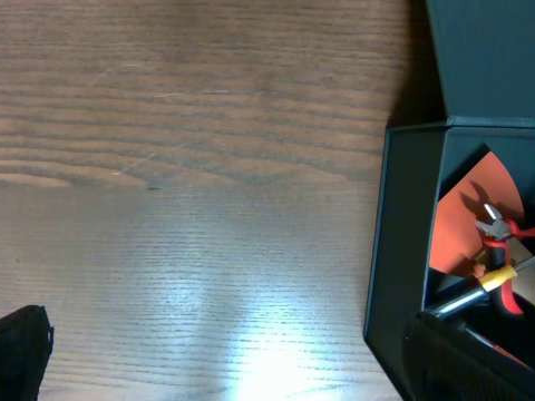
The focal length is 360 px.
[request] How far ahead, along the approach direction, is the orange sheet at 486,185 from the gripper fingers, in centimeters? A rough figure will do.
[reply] 18 cm
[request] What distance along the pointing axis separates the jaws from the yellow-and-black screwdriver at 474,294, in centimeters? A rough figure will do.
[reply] 14 cm
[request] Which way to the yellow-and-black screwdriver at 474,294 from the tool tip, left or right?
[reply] Right
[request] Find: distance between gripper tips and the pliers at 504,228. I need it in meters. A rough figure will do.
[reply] 0.26 m
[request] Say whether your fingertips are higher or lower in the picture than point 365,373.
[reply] Higher
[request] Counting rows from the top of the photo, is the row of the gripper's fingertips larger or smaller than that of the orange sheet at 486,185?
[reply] Larger
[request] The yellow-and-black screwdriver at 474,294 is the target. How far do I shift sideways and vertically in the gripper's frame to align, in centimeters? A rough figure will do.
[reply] 18 cm to the right, then 11 cm down
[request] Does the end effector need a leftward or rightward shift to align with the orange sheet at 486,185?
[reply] Right
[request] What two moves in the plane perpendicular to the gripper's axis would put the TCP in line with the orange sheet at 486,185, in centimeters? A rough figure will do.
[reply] 20 cm to the right, then 4 cm down
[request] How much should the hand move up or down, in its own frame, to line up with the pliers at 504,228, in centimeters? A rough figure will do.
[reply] 6 cm down
